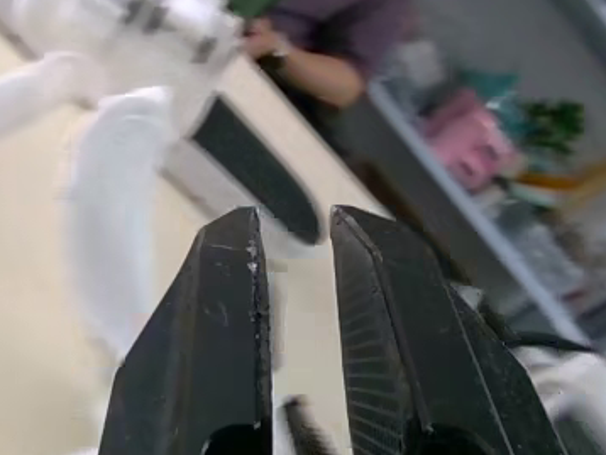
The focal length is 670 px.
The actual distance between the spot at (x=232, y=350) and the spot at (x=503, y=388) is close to 27 millimeters.
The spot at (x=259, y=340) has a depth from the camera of 67 millimeters.
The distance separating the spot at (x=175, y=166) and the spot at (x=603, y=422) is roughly 232 millimeters.
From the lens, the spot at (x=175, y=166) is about 341 millimeters away.
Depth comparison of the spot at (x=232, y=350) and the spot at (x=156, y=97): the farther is the spot at (x=156, y=97).
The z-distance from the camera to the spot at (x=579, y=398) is 177 millimeters.
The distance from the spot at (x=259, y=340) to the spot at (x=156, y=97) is 99 millimeters.
